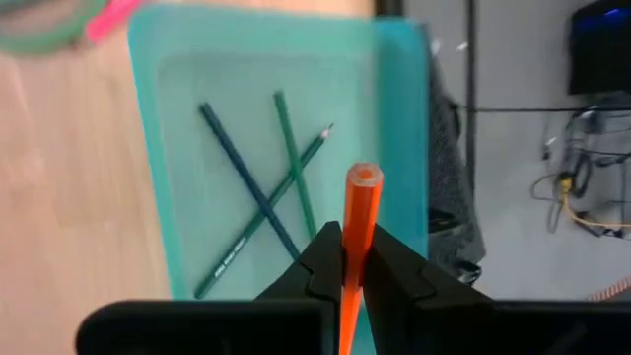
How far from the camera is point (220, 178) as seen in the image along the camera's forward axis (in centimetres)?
23.4

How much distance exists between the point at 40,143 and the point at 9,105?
0.081ft

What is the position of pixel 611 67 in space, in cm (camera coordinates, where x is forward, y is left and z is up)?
(168.3, -156.2, 59.3)

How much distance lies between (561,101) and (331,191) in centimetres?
216.3

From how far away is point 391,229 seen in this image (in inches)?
11.06

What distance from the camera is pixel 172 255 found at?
0.228 metres

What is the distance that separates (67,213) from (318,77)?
0.198m

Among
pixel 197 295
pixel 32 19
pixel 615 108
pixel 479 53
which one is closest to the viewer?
pixel 32 19

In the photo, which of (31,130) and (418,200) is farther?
(418,200)

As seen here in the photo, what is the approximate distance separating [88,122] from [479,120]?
1.688m

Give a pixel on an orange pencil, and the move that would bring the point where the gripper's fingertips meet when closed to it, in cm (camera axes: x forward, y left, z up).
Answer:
(356,237), offset (-2.7, 0.1, 0.4)

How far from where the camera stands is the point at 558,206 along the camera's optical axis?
199.6cm

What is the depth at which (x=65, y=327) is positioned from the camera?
20.6 cm

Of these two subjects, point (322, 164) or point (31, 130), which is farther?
point (322, 164)

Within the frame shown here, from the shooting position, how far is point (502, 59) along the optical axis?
158.1cm

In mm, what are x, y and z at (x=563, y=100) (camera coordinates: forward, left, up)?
(1854, -1442, 464)

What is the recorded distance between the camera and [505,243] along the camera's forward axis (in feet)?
5.930

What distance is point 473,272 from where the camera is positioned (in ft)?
2.550
